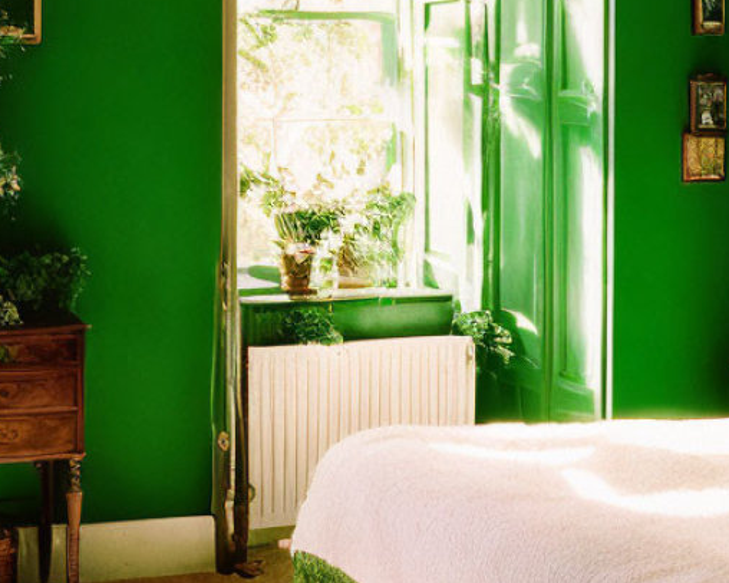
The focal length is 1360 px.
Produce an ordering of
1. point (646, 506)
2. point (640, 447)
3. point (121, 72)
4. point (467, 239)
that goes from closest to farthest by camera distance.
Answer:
point (646, 506)
point (640, 447)
point (121, 72)
point (467, 239)

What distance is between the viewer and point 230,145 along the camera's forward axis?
4.52 metres

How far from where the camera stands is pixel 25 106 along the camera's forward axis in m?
4.29

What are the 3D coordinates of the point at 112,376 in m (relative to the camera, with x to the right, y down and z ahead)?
(-0.84, 0.28, 4.46)

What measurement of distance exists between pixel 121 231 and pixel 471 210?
1.43 meters

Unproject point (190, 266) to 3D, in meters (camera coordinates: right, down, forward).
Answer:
(-0.59, -0.08, 4.53)

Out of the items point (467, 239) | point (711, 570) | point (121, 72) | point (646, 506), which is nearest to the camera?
point (711, 570)

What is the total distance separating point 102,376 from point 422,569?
194 centimetres

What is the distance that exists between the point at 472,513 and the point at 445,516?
0.24 ft

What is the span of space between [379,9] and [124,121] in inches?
54.3

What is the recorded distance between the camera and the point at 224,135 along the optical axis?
14.8ft

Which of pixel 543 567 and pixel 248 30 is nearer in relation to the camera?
pixel 543 567

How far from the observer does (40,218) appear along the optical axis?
434 cm

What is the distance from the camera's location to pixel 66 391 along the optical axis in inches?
155

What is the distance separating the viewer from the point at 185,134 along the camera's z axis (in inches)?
177

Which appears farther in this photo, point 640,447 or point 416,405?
point 416,405

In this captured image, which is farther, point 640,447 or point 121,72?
point 121,72

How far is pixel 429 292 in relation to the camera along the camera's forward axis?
5.20m

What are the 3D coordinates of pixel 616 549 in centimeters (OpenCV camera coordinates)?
(45, 46, 246)

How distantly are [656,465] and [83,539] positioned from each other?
211 centimetres

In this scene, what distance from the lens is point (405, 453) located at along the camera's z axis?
320 centimetres

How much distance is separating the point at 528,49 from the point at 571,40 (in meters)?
0.20

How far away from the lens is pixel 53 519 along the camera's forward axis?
4.39 meters
